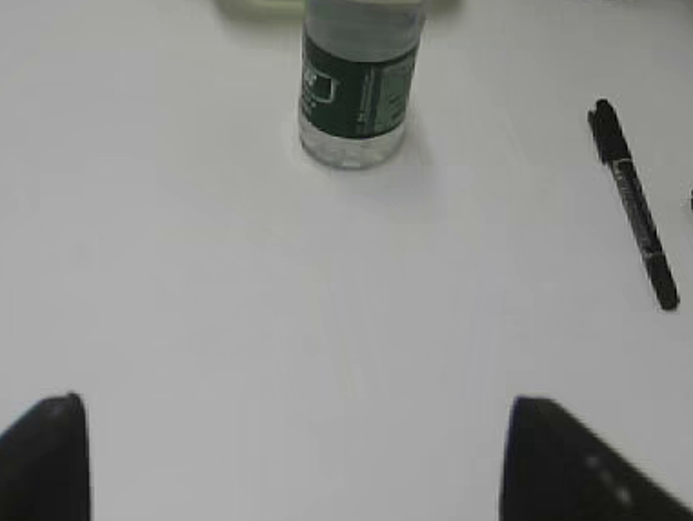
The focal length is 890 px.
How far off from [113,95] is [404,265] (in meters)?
0.200

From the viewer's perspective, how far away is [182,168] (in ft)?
1.572

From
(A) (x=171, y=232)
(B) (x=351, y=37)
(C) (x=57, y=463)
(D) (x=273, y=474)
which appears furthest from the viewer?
(A) (x=171, y=232)

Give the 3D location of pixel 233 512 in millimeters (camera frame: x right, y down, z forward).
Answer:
(-46, 102, 364)

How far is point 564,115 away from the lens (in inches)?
20.96

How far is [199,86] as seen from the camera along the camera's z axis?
0.521 meters

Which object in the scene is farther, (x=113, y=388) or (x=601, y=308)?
(x=601, y=308)

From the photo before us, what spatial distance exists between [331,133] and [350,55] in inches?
2.10

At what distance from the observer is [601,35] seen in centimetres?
58.2

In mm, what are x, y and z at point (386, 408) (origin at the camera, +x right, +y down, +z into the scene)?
(17, 65, 401)

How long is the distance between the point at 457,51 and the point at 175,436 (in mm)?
307

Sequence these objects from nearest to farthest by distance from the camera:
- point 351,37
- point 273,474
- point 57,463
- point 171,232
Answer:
point 57,463 → point 273,474 → point 351,37 → point 171,232

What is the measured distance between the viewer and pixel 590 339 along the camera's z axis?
0.434 m

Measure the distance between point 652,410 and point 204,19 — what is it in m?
0.348

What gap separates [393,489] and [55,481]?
28.9 cm

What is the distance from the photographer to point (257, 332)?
0.419 meters

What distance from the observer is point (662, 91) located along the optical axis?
0.553 meters

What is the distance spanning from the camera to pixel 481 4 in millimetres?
593

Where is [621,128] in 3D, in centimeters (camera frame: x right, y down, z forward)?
(15.3, -7.5, 51.7)

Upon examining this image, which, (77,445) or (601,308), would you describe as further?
(601,308)

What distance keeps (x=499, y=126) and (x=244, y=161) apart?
0.489 ft

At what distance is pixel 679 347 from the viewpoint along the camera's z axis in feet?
1.434

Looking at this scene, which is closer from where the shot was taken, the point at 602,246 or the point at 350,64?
the point at 350,64
